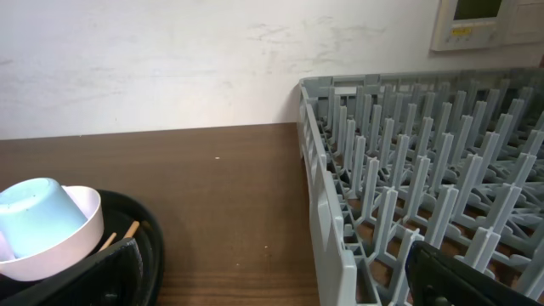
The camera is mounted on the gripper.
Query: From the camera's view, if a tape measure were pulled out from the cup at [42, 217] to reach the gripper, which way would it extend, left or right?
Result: right
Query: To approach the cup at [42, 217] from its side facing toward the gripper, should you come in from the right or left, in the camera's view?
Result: right
